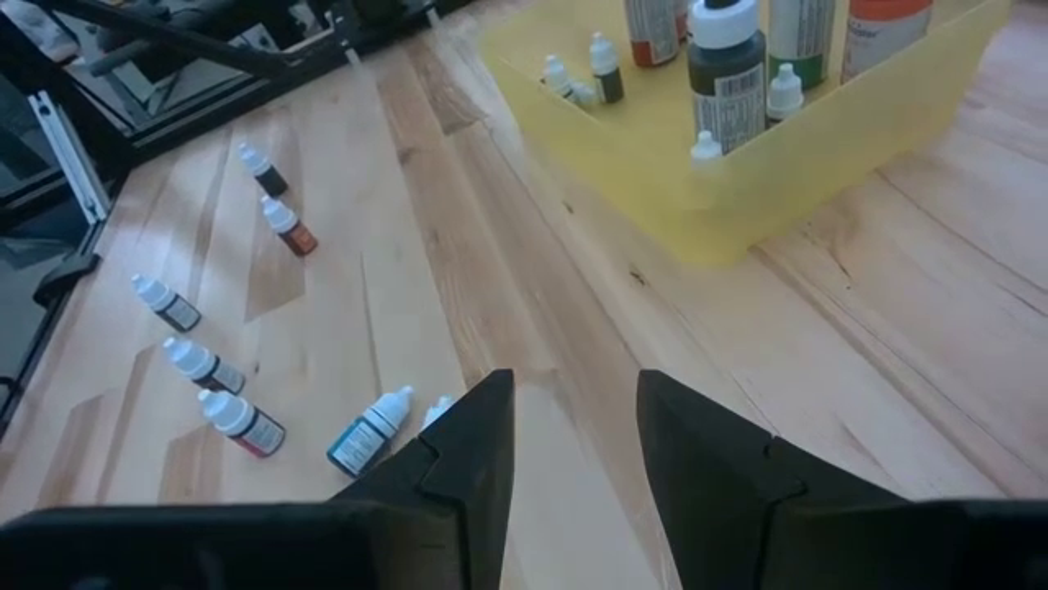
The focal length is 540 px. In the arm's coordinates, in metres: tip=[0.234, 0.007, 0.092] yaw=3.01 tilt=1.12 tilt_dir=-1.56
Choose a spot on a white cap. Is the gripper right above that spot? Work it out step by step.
White cap: pixel (722, 27)
Going straight down, the gripper lands at: (647, 555)
Gap right in the picture ≈ 0.074 m
Gap up in the picture ≈ 0.189 m
Picture right, in the arm's axes = (cos(yaw), sin(yaw)) = (cos(3.01), sin(3.01)) = (-0.991, 0.131)
Picture up, in the arm's axes = (-sin(yaw), cos(yaw)) = (-0.131, -0.991)
Move = gap right · picture right + gap up · picture up = 0.074 · (-0.991, 0.131) + 0.189 · (-0.131, -0.991) = (-0.098, -0.178) m
New position = tip + move = (0.234, 0.007) + (-0.098, -0.178) = (0.136, -0.171) m
Length of the move = √((-0.098)² + (-0.178)²) = 0.203 m
Lined up (within 0.02 m)? 0.203 ≥ 0.02, so no
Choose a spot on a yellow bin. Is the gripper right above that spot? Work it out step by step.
Yellow bin: pixel (711, 210)
Going straight down, the gripper lands at: (647, 555)
Gap right in the picture ≈ 0.051 m
Gap up in the picture ≈ 0.123 m
Picture right, in the arm's axes = (cos(yaw), sin(yaw)) = (cos(3.01), sin(3.01)) = (-0.991, 0.131)
Picture up, in the arm's axes = (-sin(yaw), cos(yaw)) = (-0.131, -0.991)
Move = gap right · picture right + gap up · picture up = 0.051 · (-0.991, 0.131) + 0.123 · (-0.131, -0.991) = (-0.067, -0.115) m
New position = tip + move = (0.234, 0.007) + (-0.067, -0.115) = (0.167, -0.108) m
Length of the move = √((-0.067)² + (-0.115)²) = 0.133 m
Lined up (within 0.02 m)? 0.133 ≥ 0.02, so no
